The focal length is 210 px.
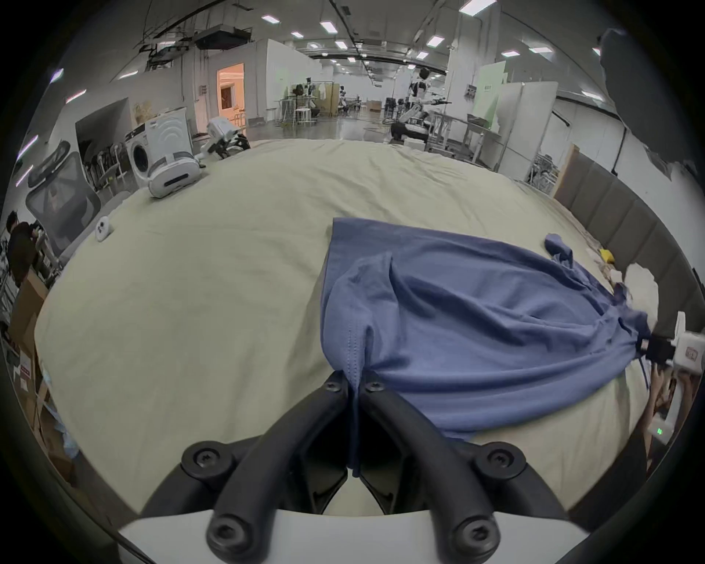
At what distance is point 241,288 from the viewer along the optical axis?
0.219 meters

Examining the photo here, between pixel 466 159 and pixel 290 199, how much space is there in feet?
14.138

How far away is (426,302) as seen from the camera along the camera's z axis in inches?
7.77

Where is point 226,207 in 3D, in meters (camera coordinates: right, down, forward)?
(-0.241, -0.143, 0.333)

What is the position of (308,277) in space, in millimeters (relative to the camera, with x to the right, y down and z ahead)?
(-52, -6, 241)

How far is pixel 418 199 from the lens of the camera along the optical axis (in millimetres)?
421

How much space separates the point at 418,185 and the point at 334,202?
255 millimetres

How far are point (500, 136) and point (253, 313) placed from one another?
13.588 feet

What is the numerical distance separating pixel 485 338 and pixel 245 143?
39.42 inches

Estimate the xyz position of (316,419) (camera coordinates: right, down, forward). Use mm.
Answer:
(-14, 51, 66)

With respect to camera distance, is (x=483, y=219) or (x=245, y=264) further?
(x=483, y=219)

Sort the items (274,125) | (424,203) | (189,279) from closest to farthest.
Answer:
(189,279)
(424,203)
(274,125)

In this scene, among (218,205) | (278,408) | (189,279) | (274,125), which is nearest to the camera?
(278,408)

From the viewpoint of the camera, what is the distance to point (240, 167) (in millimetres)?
484

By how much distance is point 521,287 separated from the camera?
21.8cm

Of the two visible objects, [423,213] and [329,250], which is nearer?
[329,250]

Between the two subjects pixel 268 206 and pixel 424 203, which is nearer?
pixel 268 206

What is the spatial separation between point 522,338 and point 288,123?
19.100 ft

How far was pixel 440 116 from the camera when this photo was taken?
2867mm

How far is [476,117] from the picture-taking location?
2.519 meters

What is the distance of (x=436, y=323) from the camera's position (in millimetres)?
189

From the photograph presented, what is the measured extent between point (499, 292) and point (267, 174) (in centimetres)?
53.5

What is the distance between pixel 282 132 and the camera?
335.6 cm
